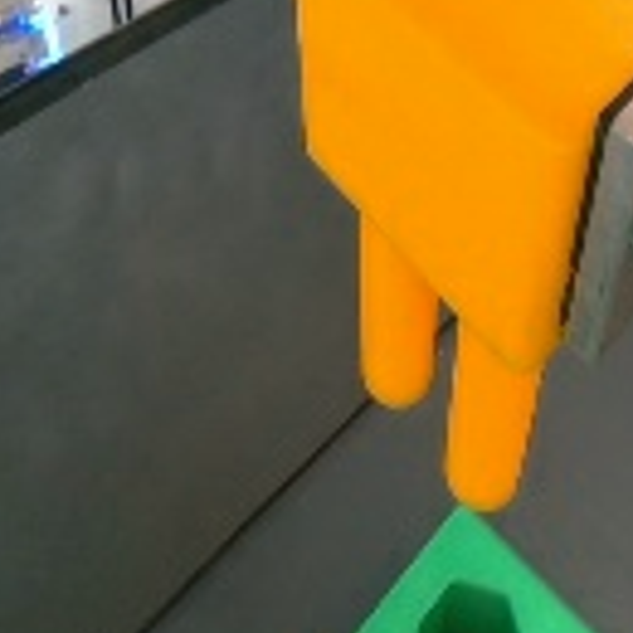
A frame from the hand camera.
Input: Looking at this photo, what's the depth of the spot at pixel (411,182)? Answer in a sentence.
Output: From where the picture was taken, the spot at pixel (411,182) is about 5.6 inches away.
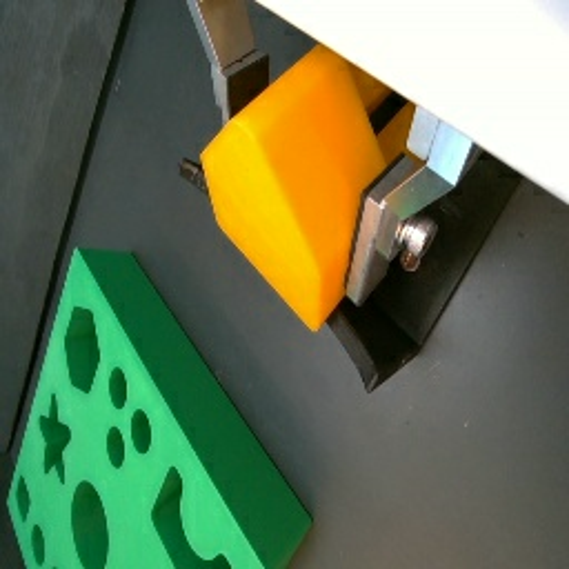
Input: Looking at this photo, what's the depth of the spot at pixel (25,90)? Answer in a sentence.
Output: From where the picture was taken, the spot at pixel (25,90) is about 12.6 inches away.
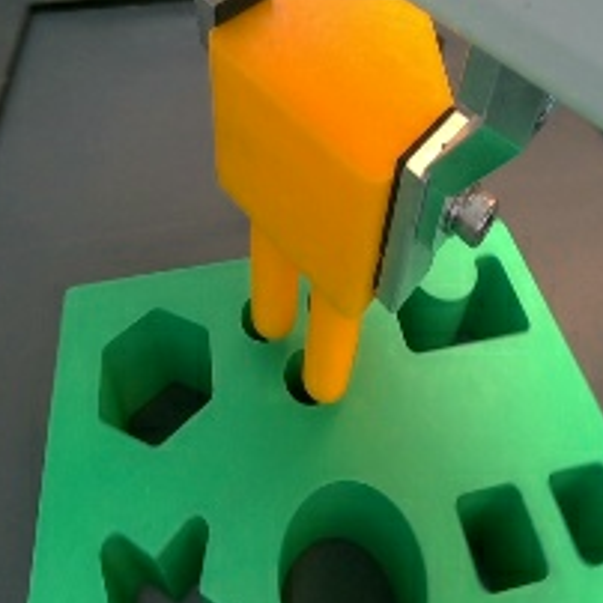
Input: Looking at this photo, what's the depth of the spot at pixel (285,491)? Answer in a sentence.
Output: From where the picture was taken, the spot at pixel (285,491) is about 7.1 inches away.
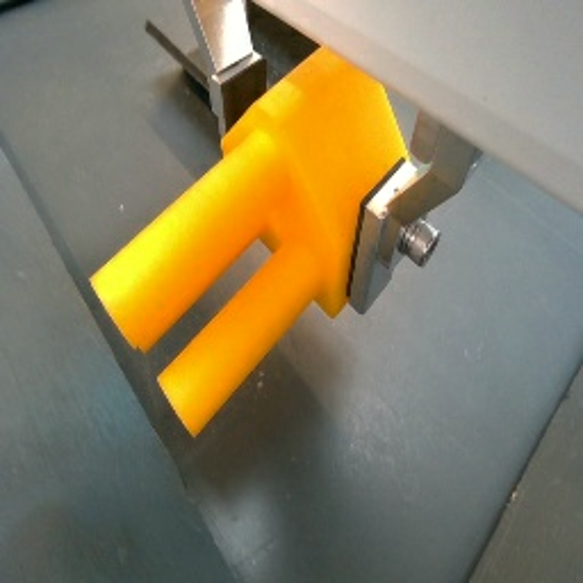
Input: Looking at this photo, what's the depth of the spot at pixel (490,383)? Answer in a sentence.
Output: From where the picture was taken, the spot at pixel (490,383) is about 7.3 inches away.
